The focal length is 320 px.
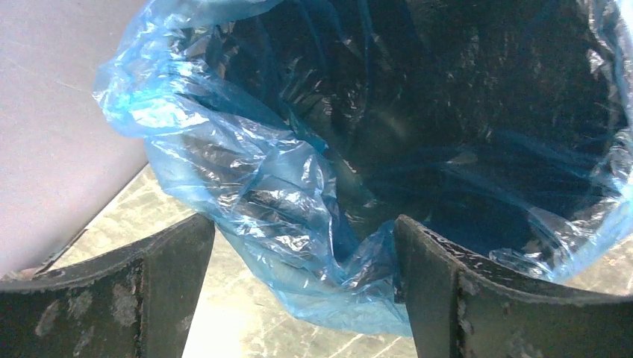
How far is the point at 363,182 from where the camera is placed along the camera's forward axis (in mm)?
351

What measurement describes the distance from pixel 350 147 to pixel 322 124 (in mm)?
40

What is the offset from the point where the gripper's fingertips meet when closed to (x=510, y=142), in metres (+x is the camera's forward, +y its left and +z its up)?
(0.082, -0.147, 0.045)

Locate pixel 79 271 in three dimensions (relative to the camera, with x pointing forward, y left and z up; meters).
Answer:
(0.078, 0.058, -0.022)

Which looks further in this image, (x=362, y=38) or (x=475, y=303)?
(x=362, y=38)

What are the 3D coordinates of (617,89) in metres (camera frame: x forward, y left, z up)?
(0.174, -0.164, 0.050)

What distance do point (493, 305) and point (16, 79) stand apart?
32.3cm

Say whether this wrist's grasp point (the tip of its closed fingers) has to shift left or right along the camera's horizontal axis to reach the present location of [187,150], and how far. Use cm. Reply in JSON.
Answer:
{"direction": "left", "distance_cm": 3.9}

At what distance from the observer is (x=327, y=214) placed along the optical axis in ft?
0.40

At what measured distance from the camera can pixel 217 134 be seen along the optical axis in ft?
0.38

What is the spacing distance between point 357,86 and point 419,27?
0.08m

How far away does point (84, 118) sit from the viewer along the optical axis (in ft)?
1.01

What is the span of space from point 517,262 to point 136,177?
417mm

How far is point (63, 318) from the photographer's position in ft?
0.20

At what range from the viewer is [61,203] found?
0.37 m

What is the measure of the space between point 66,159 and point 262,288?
0.825 feet

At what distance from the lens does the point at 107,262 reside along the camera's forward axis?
86mm

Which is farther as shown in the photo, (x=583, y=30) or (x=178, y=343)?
(x=583, y=30)

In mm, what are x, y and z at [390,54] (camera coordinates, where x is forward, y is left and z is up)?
(295, -69, 117)

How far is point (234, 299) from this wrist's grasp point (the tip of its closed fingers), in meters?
0.28

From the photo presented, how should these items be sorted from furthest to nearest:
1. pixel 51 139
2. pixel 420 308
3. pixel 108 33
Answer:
pixel 51 139 → pixel 108 33 → pixel 420 308

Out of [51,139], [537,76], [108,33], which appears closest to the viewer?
[537,76]

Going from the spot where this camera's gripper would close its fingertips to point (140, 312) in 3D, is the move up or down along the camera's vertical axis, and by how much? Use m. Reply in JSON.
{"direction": "down", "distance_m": 0.018}

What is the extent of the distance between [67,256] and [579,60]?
518 millimetres

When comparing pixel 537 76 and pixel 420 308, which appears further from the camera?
pixel 537 76

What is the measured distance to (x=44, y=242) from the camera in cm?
38.0

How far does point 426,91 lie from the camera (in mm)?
294
